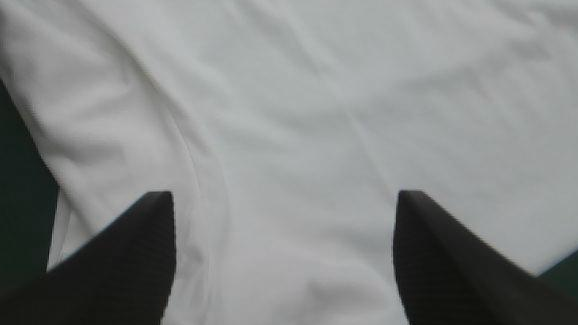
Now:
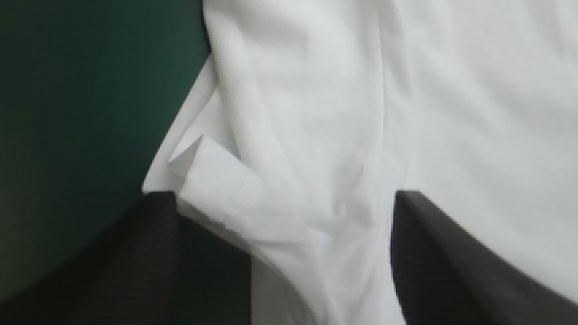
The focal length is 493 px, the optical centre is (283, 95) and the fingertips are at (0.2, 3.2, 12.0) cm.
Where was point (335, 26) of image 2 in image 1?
[140, 129]
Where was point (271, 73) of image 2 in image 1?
[104, 183]
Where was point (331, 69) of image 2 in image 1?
[148, 161]
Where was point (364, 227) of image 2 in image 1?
[199, 262]
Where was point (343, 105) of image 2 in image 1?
[165, 182]
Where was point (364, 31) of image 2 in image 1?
[164, 123]
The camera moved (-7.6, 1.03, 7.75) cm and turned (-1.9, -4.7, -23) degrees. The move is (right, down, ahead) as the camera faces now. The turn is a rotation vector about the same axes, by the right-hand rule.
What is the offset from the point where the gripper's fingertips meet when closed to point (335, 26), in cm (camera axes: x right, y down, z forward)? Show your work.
In image 1: (140, 129)
Lens distortion: small
Without the rotation = (140, 129) rotated by (1.9, 4.7, 23) degrees = (183, 63)
Shift in x = 183 - 335 = -152 px
Pixels from centre = 183 - 283 = -100 px
Depth = (focal length × move right - pixels from centre × move ahead) / shift = (493 × (-7.6) - (-100) × 7.75) / (-152) = (-3746.8 - (-775)) / (-152) = -2971.8 / (-152) = 19.6 cm
Right of the camera = (x - centre x) × depth / focal length = (335 - 283) × 19.6 / 493 = 2.1 cm
Down from the camera = (y - centre y) × depth / focal length = (26 - 95) × 19.6 / 493 = -2.7 cm
Offset = (right, down, depth) - fingertips = (2.1, -2.7, 19.6) - (0.2, 3.2, 12.0) = (1.9, -5.9, 7.6) cm
Would closing now pinch that exact spot? no
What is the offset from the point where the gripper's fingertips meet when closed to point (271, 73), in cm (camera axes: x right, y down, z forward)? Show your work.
In image 1: (104, 183)
Lens distortion: small
Without the rotation = (104, 183) rotated by (1.9, 4.7, 23) degrees = (132, 98)
Shift in x = 132 - 271 = -139 px
Pixels from centre = 132 - 283 = -151 px
Depth = (focal length × move right - pixels from centre × move ahead) / shift = (493 × (-7.6) - (-151) × 7.75) / (-139) = (-3746.8 - (-1170.25)) / (-139) = -2576.55 / (-139) = 18.5 cm
Right of the camera = (x - centre x) × depth / focal length = (271 - 283) × 18.5 / 493 = -0.5 cm
Down from the camera = (y - centre y) × depth / focal length = (73 - 95) × 18.5 / 493 = -0.8 cm
Offset = (right, down, depth) - fingertips = (-0.5, -0.8, 18.5) - (0.2, 3.2, 12.0) = (-0.7, -4.0, 6.5) cm
Would closing now pinch that exact spot? no
